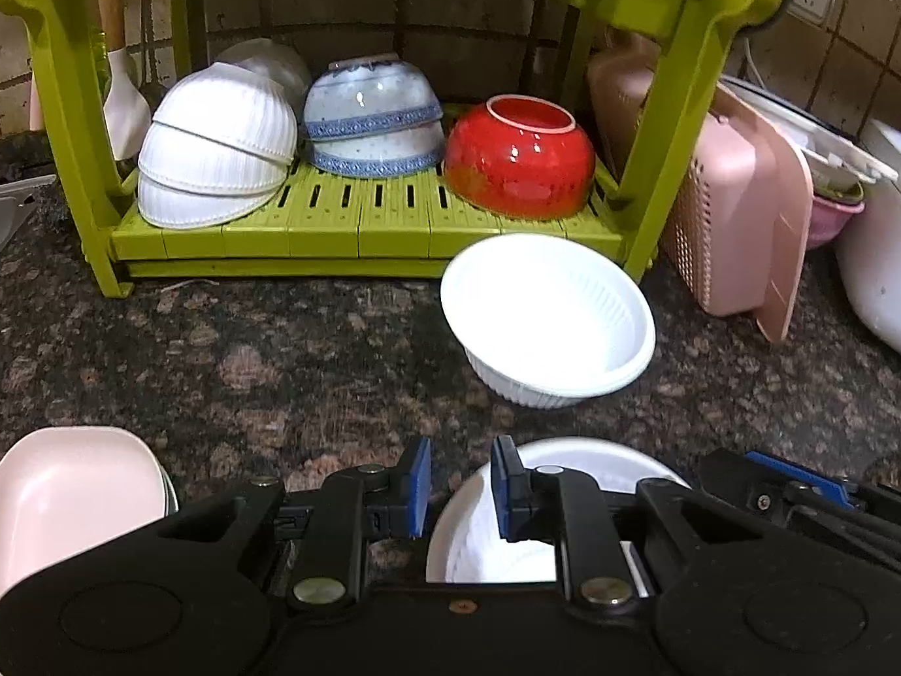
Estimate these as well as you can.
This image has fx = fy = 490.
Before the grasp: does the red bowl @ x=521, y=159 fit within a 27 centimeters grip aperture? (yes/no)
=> Yes.
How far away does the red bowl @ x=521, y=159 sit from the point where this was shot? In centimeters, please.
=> 31.9 centimeters.
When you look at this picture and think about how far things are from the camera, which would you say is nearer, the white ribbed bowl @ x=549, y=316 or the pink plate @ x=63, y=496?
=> The pink plate.
